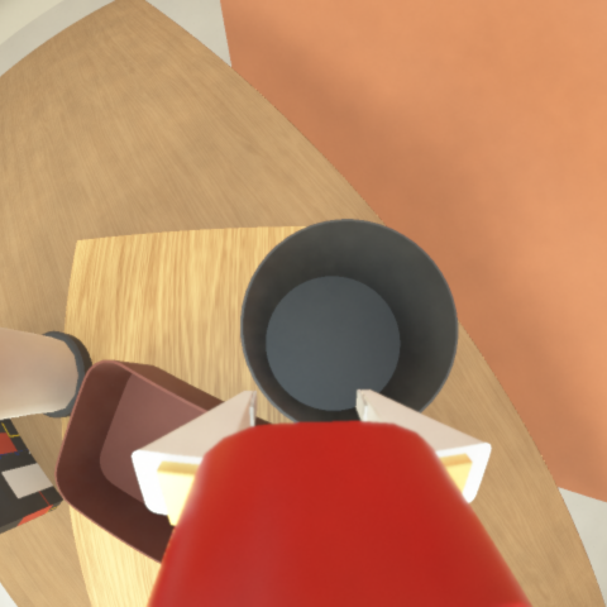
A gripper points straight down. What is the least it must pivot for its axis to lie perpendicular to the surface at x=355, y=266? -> roughly 86 degrees
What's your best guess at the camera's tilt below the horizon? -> roughly 77 degrees
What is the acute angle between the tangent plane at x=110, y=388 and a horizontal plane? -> roughly 90 degrees
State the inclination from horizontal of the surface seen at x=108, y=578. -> roughly 0 degrees
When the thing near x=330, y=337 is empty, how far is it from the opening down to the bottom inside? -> roughly 4.1 inches
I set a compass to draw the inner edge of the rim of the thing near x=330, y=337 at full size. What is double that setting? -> roughly 5.2 inches
